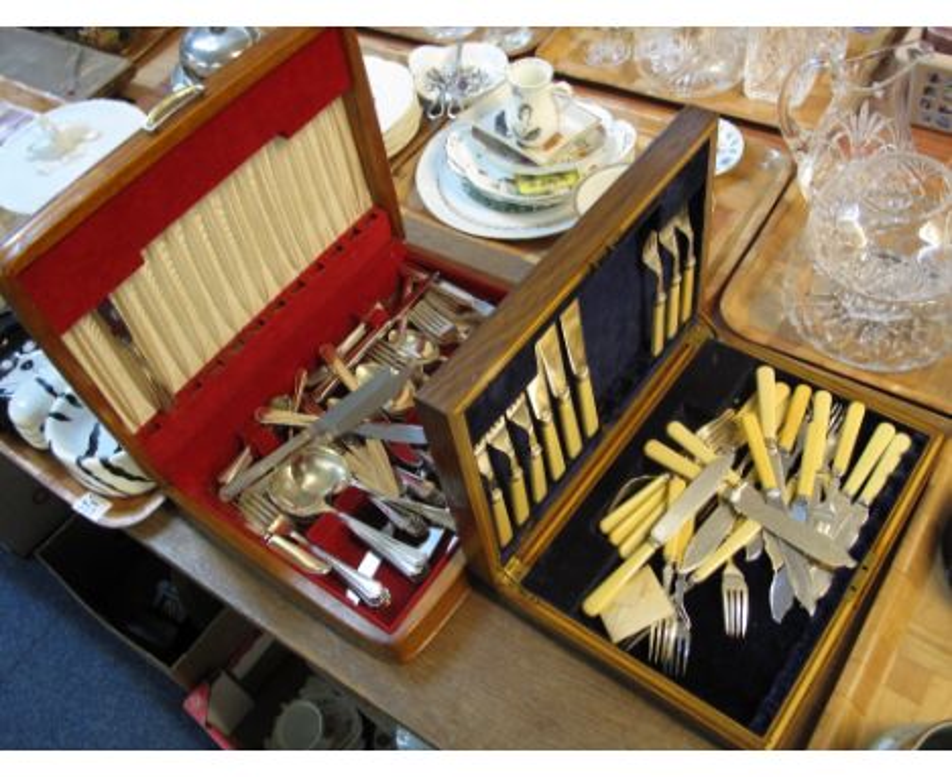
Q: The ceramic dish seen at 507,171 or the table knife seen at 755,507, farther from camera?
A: ceramic dish
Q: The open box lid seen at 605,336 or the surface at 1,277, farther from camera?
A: open box lid seen at 605,336
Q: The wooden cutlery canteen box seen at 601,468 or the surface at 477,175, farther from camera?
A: surface at 477,175
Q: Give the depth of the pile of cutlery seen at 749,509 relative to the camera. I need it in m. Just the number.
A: 1.25
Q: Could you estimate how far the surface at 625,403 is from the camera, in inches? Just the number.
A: 53
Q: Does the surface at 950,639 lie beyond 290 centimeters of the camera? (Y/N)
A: N
